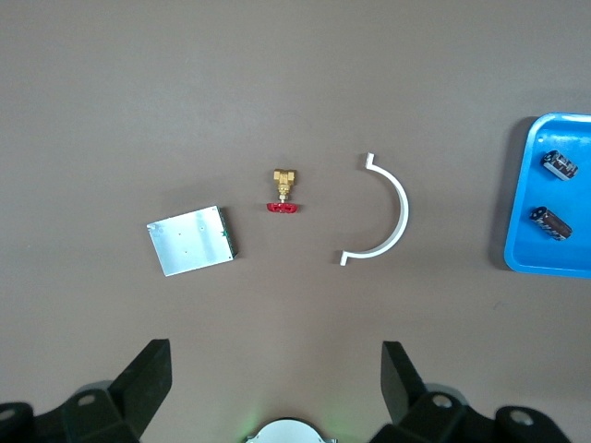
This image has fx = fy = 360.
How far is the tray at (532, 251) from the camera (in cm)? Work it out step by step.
Physical size ≈ 26.2 cm
Edges: (547, 114), (547, 273)
Size in pixels = 273 - 114 = 159 px
Depth = focal length × physical size / size in pixels = 360 × 26.2 / 159 = 59.3 cm
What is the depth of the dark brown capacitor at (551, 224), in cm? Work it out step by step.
Physical size ≈ 7.0 cm
Edges: (534, 209), (567, 237)
Size in pixels = √((567 - 534)² + (237 - 209)²) = 43 px
Depth = focal length × physical size / size in pixels = 360 × 7.0 / 43 = 58.6 cm
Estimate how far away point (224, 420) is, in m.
0.731
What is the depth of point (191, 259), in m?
0.625
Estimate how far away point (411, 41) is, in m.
0.571
